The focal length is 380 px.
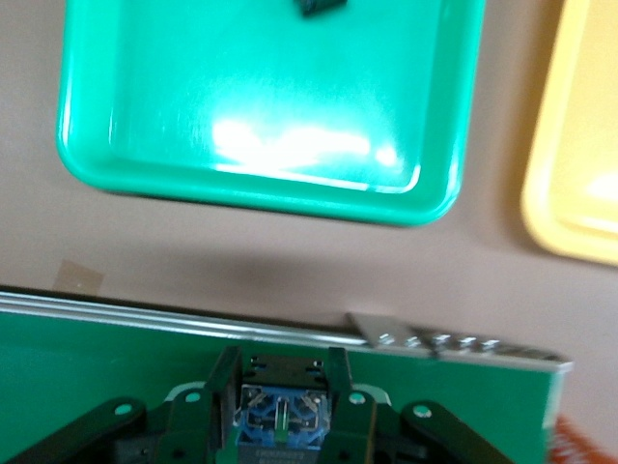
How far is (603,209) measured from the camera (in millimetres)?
271

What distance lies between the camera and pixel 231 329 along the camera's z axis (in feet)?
0.645

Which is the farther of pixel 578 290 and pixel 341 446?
pixel 578 290

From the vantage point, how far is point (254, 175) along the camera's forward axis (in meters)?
0.253

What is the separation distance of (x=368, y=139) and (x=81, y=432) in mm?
222

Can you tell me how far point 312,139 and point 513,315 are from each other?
0.638 ft

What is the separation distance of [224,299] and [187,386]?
0.289 feet

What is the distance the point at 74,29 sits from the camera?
0.727 ft

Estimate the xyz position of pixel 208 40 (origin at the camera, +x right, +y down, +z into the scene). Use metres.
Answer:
(-0.069, -0.129, 0.248)

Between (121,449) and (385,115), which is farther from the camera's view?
(385,115)

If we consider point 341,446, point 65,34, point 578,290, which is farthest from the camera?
point 578,290

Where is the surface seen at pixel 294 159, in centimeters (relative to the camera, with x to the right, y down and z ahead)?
(-1.1, -5.0, 25.6)

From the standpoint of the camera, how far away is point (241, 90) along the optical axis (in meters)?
0.251

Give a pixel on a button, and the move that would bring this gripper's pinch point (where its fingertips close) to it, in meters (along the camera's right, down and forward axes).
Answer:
[282,419], offset (0.001, 0.006, -0.032)

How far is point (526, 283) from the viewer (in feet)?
0.894

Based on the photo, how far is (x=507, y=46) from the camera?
0.259 meters

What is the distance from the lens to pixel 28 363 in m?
0.184

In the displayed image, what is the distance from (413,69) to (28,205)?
0.911ft
